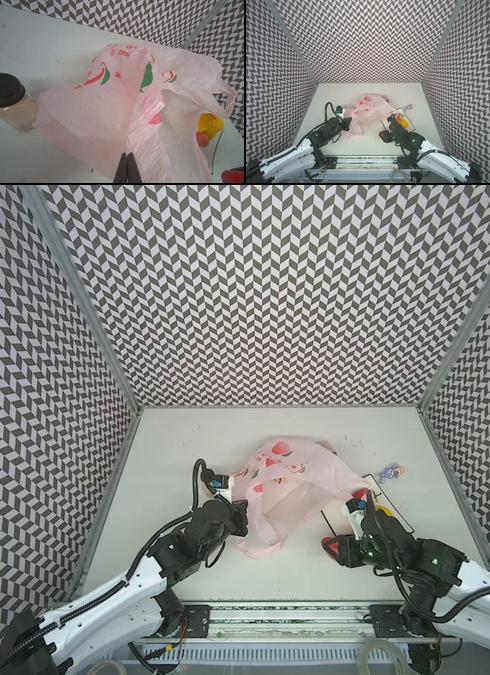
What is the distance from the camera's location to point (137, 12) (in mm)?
506

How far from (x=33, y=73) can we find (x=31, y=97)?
0.486ft

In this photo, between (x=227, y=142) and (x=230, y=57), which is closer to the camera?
(x=227, y=142)

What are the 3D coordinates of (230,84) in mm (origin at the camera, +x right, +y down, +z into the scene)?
(594, -40, 552)

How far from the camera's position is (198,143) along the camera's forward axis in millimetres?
326

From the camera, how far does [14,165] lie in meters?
0.17

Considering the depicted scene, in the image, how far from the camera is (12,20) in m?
0.34

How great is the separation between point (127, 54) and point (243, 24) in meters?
0.70

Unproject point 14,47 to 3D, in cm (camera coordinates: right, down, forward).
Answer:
(-29.0, -10.9, 28.9)

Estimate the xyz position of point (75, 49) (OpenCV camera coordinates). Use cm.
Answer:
(-16.1, -13.8, 37.3)

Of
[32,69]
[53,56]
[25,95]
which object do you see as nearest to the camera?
[25,95]

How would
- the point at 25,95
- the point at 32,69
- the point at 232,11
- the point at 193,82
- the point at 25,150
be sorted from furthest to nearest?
the point at 232,11 → the point at 32,69 → the point at 193,82 → the point at 25,150 → the point at 25,95

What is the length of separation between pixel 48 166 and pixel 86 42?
387 millimetres

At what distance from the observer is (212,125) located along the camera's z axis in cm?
31.6

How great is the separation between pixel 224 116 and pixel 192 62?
12.7 cm

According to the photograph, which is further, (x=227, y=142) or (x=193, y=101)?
(x=227, y=142)

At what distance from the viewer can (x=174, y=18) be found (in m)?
0.58

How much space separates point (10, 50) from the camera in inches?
11.04

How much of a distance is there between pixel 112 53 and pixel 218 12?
74.6cm

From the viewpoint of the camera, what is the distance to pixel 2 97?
0.423 feet

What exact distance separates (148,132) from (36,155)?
216mm

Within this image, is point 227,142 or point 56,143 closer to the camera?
point 56,143

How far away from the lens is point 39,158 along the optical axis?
0.18 metres
